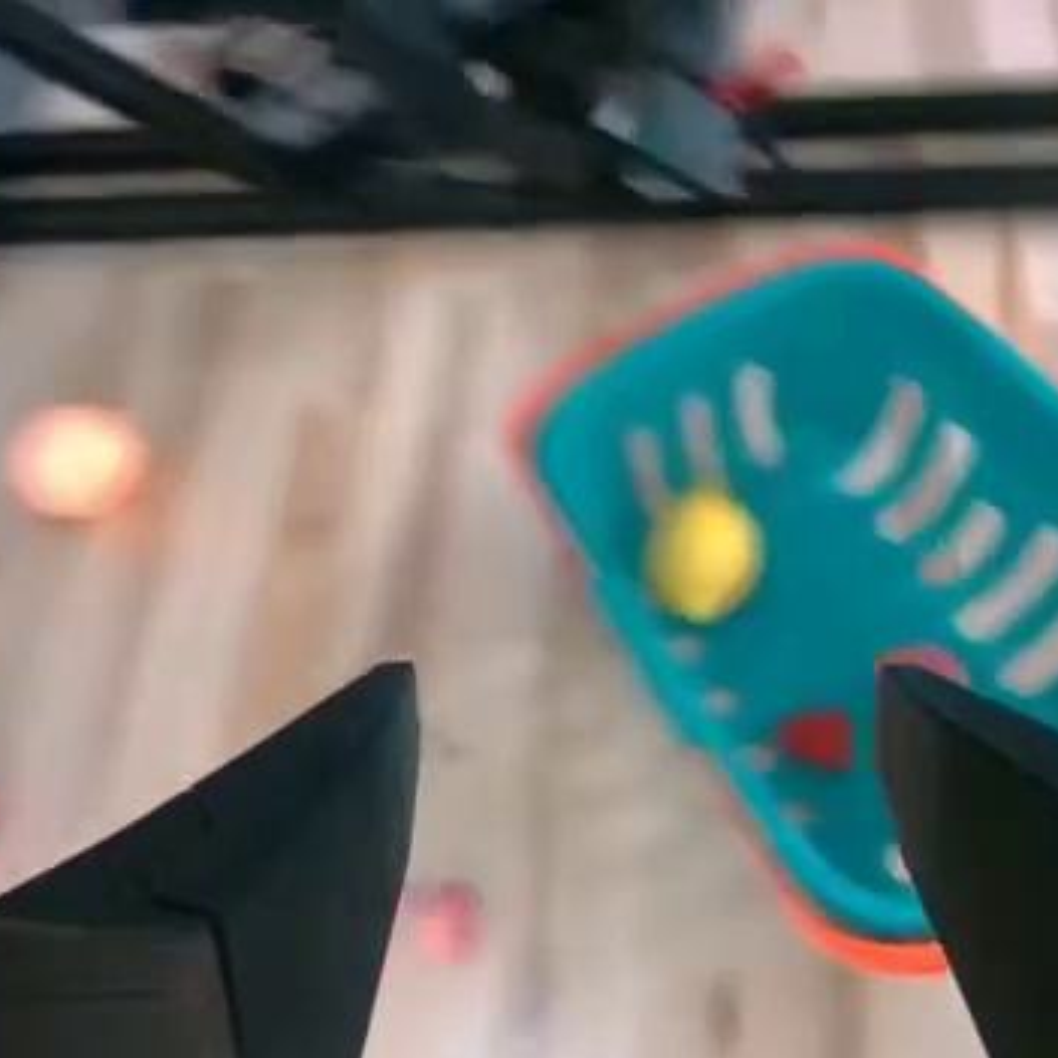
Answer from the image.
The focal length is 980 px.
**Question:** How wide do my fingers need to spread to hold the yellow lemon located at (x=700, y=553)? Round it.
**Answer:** 4 centimeters

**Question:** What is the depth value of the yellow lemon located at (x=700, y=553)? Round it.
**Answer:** 37 centimeters

